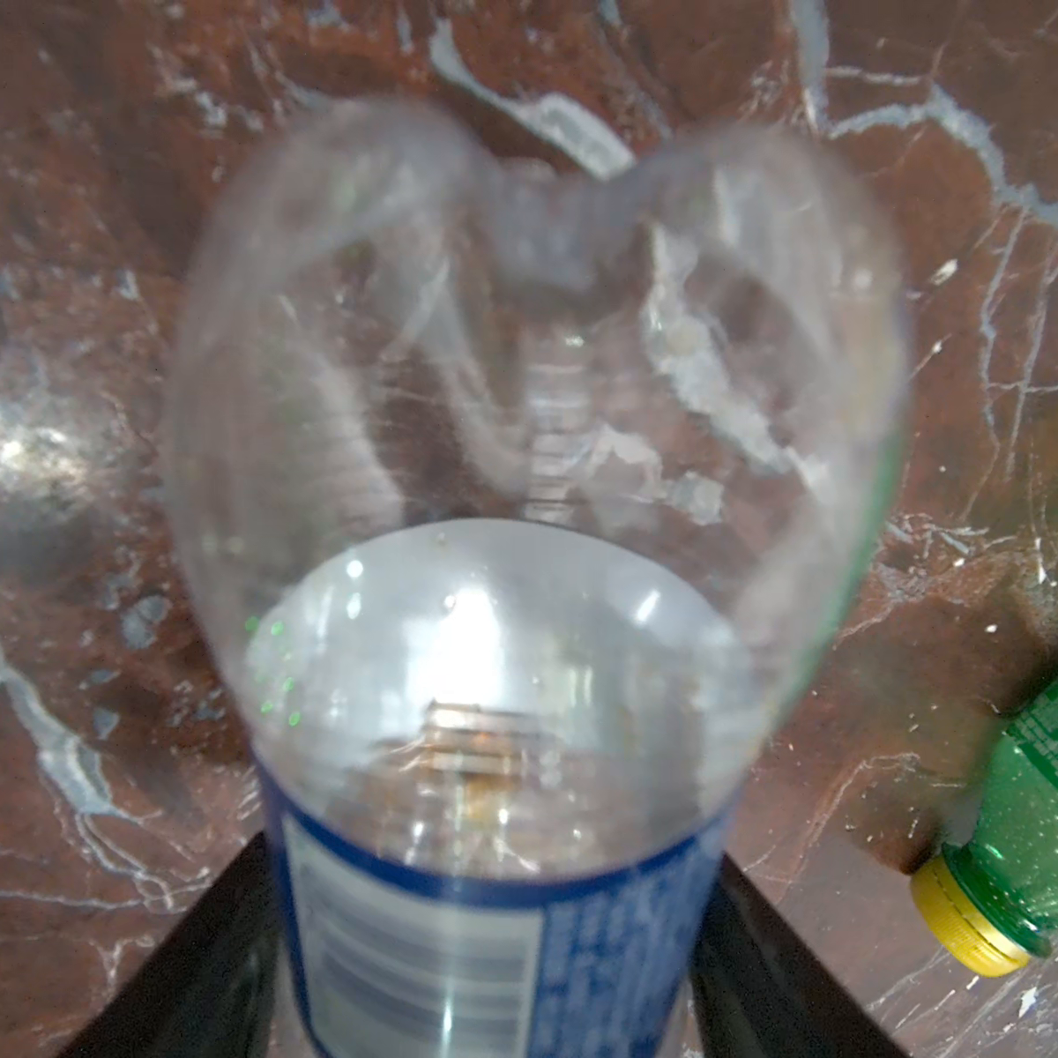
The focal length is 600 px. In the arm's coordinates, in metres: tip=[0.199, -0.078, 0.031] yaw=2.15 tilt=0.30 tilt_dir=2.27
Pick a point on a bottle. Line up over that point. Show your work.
Bottle: pixel (621, 317)
Spot straight below the gripper: (434, 747)
Gap right in the image ~ 0.032 m
Gap up in the image ~ 0.075 m
Image right, in the arm's axes = (cos(yaw), sin(yaw)) = (cos(2.15), sin(2.15)) = (-0.547, 0.837)
Image up, in the arm's axes = (-sin(yaw), cos(yaw)) = (-0.837, -0.547)
Move = gap right * image right + gap up * image up = 0.032 * (-0.547, 0.837) + 0.075 * (-0.837, -0.547) = (-0.080, -0.014) m
New position = tip + move = (0.199, -0.078) + (-0.080, -0.014) = (0.119, -0.092) m
Distance to move = sqrt((-0.080)**2 + (-0.014)**2) = 0.081 m
Lined up to begin with (within 0.02 m)? 0.081 >= 0.02, so no
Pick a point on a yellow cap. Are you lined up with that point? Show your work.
Yellow cap: pixel (968, 935)
Spot straight below the gripper: (434, 747)
Gap right in the image ~ 0.157 m
Gap up in the image ~ -0.093 m
Image right, in the arm's axes = (cos(yaw), sin(yaw)) = (cos(2.15), sin(2.15)) = (-0.547, 0.837)
Image up, in the arm's axes = (-sin(yaw), cos(yaw)) = (-0.837, -0.547)
Move = gap right * image right + gap up * image up = 0.157 * (-0.547, 0.837) + (-0.093) * (-0.837, -0.547) = (-0.008, 0.182) m
New position = tip + move = (0.199, -0.078) + (-0.008, 0.182) = (0.191, 0.104) m
Distance to move = sqrt((-0.008)**2 + 0.182**2) = 0.182 m
Lined up (within 0.02 m)? 0.182 >= 0.02, so no
